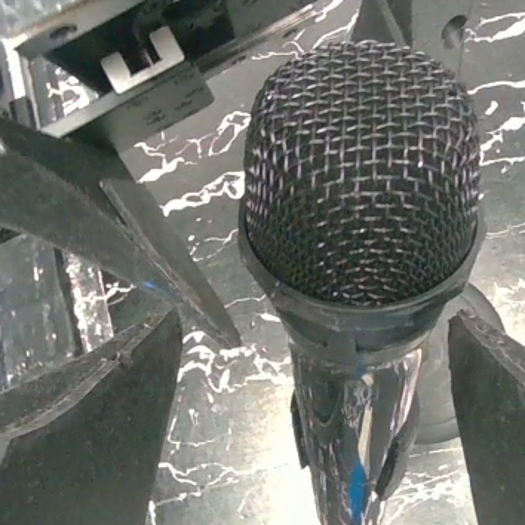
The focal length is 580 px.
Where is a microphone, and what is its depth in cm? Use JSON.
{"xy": [362, 232], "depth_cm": 10.9}
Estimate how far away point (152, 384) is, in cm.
12.5
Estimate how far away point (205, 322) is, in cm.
18.7
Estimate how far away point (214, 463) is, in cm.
40.6
